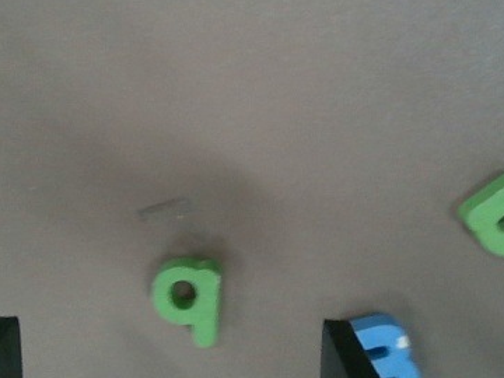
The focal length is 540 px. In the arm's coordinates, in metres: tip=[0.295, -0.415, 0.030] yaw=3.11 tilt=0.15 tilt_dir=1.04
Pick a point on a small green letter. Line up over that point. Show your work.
Small green letter: pixel (182, 310)
Going straight down, the gripper lands at: (184, 295)
Gap right in the image ≈ 0.000 m
Gap up in the image ≈ -0.005 m
Image right, in the arm's axes = (cos(yaw), sin(yaw)) = (cos(3.11), sin(3.11)) = (-1.000, 0.032)
Image up, in the arm's axes = (-sin(yaw), cos(yaw)) = (-0.032, -1.000)
Move = gap right × image right + gap up × image up = 0.000 × (-1.000, 0.032) + (-0.005) × (-0.032, -1.000) = (0.000, 0.005) m
New position = tip + move = (0.295, -0.415) + (0.000, 0.005) = (0.295, -0.410) m
Length of the move = √(0.000² + 0.005²) = 0.005 m
Lined up before moving (within 0.02 m)? 0.005 < 0.02, so yes
